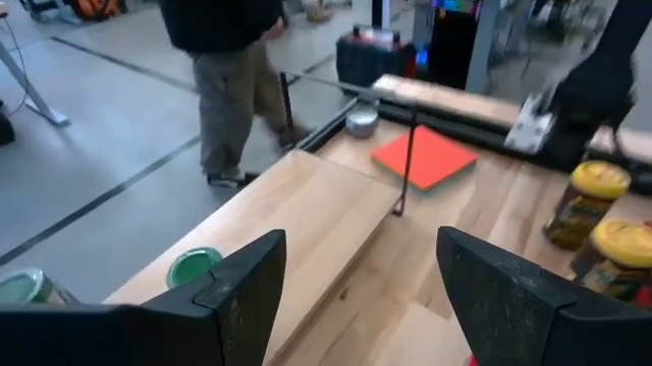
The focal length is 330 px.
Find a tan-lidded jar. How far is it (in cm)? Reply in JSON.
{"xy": [598, 184], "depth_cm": 35.5}
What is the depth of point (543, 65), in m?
2.533
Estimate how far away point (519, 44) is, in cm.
278.9
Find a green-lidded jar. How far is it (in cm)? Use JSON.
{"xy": [196, 262], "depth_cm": 26.1}
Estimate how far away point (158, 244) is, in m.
1.556
